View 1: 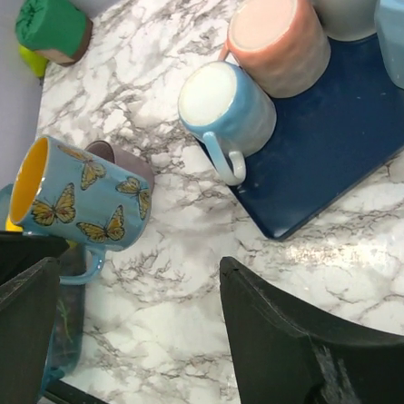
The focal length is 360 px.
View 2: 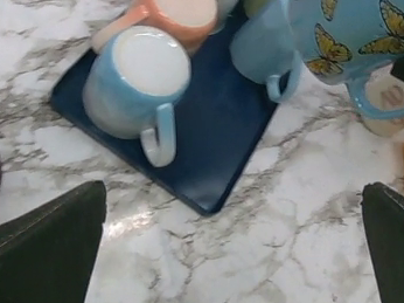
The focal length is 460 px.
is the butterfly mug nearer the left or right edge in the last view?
right

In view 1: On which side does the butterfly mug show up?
left

